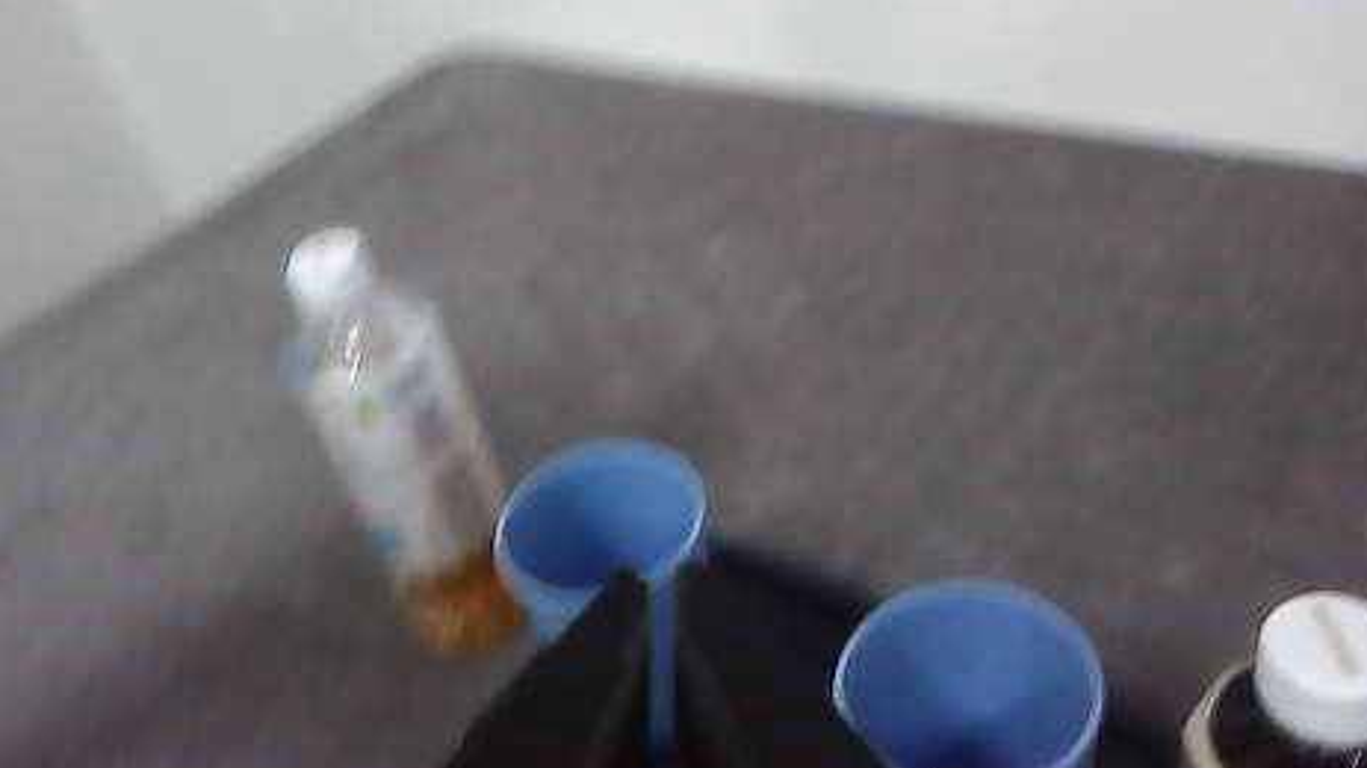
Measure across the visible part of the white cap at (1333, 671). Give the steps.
Real size ≈ 3.6 cm
Endpoints: (1333, 592), (1333, 745)
Size in pixels = 745 - 592 = 153 px
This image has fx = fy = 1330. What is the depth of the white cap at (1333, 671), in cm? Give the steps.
Depth = focal length × real size / size in pixels = 1330 × 3.6 / 153 = 31.3 cm
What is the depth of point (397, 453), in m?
0.547
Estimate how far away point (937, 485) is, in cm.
64.2
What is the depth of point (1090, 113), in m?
0.859
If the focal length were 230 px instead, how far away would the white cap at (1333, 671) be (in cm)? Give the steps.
Depth = focal length × real size / size in pixels = 230 × 3.6 / 153 = 5.4 cm
